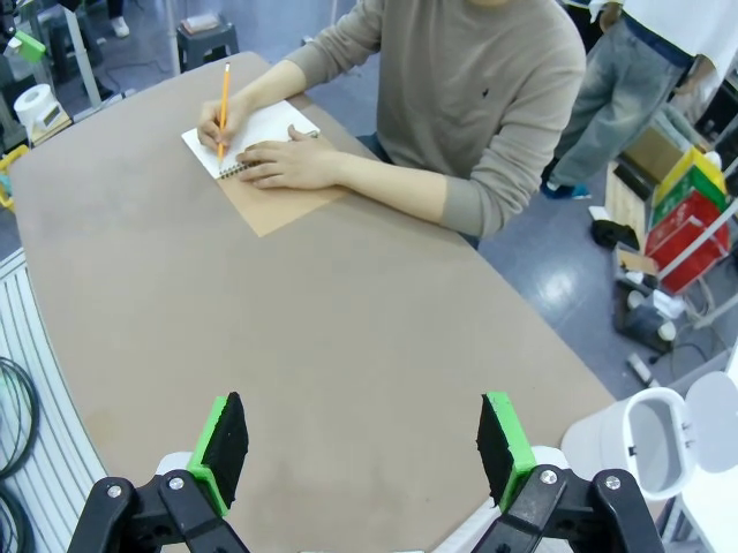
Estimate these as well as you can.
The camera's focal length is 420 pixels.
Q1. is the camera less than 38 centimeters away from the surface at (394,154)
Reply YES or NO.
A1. NO

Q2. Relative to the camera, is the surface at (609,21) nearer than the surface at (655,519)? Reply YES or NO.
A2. NO

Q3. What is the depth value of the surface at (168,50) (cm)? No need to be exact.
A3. About 224 centimeters from the camera.

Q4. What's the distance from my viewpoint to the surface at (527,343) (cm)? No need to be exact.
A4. The depth is 56 centimeters.

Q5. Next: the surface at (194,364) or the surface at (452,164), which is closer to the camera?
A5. I'd say the surface at (194,364).

